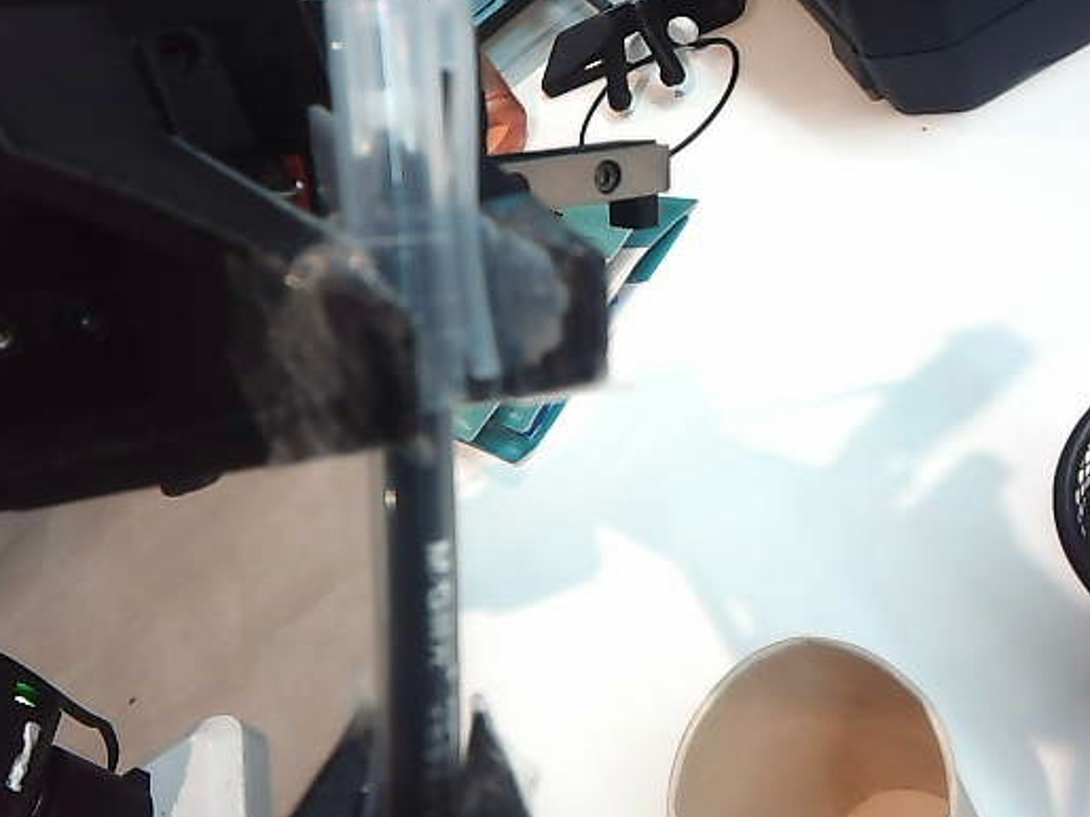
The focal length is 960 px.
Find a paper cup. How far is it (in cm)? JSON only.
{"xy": [811, 760], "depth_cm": 29.3}
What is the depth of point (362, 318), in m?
0.077
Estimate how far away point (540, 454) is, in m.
0.513
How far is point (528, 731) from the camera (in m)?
0.412
